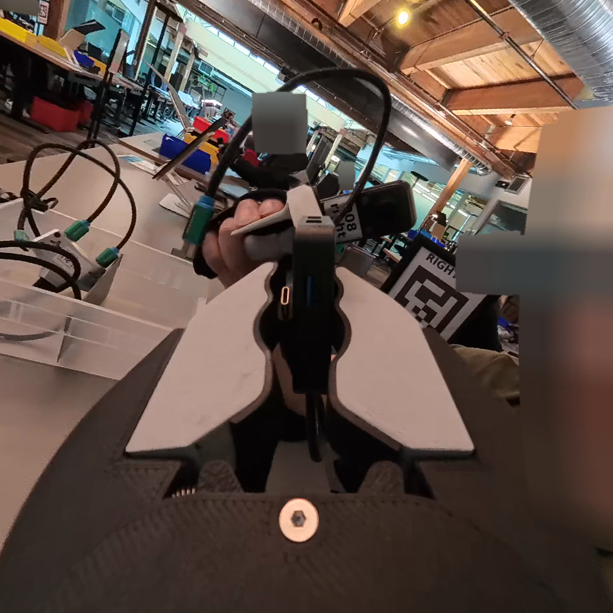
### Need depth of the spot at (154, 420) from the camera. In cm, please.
6.9 centimetres

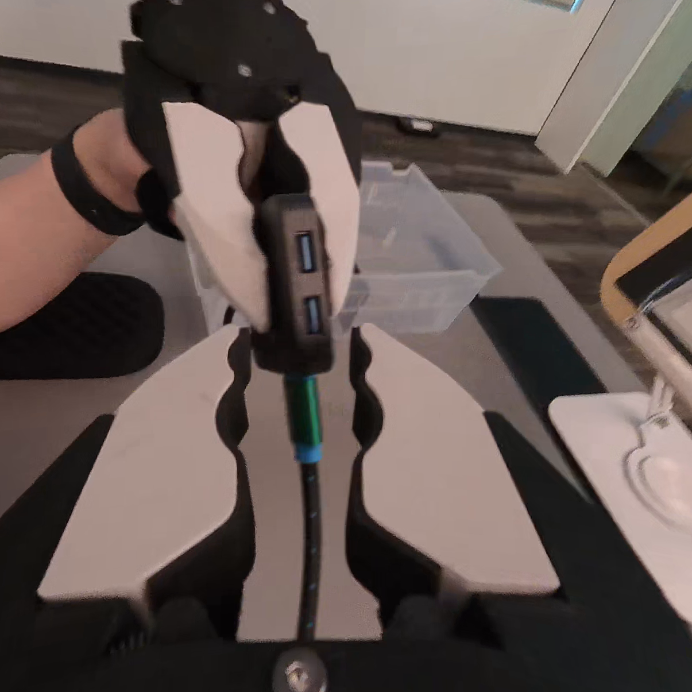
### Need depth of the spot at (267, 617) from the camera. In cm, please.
30.8 centimetres

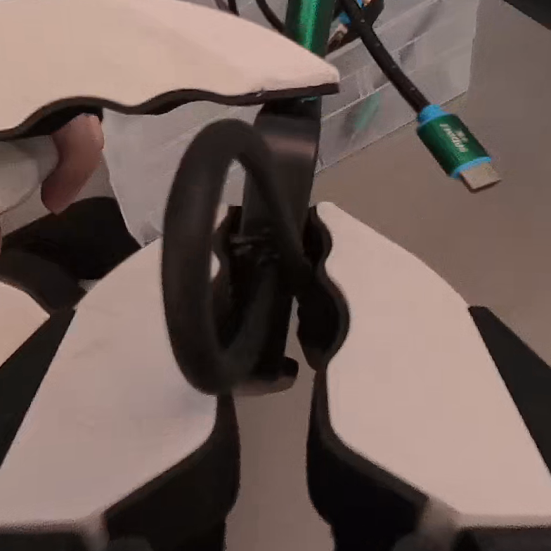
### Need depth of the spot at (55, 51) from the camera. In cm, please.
11.3 centimetres

